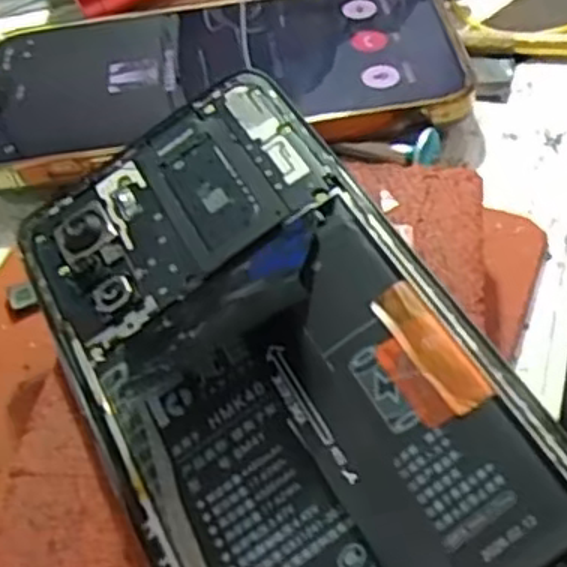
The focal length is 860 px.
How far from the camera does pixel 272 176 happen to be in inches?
7.56

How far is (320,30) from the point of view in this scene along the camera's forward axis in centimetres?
28.9

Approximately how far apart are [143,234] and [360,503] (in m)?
0.083

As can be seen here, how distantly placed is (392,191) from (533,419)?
0.090 metres

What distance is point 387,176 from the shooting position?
0.225m

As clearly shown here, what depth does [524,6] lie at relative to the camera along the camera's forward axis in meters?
0.320

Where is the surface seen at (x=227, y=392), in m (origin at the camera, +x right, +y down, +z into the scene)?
(-0.011, 0.021, 0.171)

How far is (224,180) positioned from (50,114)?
0.345 feet

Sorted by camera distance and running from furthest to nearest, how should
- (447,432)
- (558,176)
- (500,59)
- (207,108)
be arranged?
(500,59)
(558,176)
(207,108)
(447,432)

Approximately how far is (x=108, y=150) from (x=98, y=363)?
0.308 feet

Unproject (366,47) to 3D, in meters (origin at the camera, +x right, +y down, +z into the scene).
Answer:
(0.028, -0.079, 0.282)

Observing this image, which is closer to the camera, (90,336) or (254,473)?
(254,473)

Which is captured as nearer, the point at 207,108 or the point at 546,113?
the point at 207,108

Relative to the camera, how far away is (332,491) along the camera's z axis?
0.503 ft

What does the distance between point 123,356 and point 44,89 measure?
0.138 m

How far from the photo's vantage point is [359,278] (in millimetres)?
172

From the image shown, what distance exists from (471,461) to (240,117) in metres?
0.100

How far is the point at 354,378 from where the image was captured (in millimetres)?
162

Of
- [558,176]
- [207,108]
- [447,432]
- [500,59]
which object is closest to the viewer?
[447,432]

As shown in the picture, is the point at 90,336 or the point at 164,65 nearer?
the point at 90,336

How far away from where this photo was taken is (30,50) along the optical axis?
303 millimetres

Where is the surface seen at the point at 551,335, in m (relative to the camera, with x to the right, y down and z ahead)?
(0.071, 0.014, 0.226)

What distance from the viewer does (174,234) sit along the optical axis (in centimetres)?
19.5
